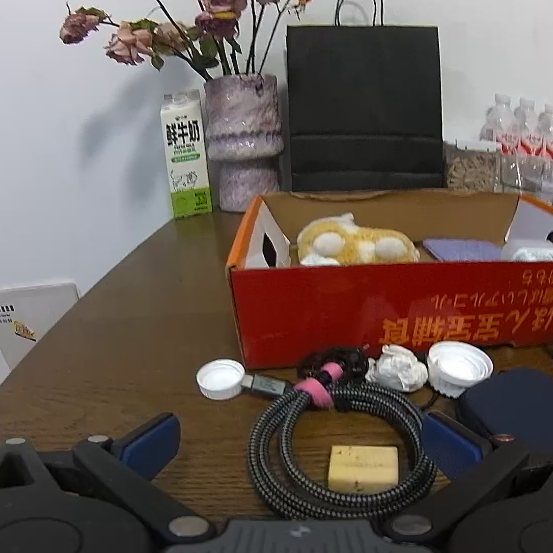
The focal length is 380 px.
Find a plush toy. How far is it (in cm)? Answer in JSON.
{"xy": [328, 241], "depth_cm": 30.6}
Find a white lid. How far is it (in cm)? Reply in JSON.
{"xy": [218, 379], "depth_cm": 22.7}
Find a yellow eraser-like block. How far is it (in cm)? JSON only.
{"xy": [359, 469], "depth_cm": 16.1}
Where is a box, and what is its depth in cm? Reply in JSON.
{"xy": [292, 310], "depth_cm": 22.1}
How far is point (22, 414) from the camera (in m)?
0.212
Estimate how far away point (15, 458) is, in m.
0.072
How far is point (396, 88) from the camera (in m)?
0.516
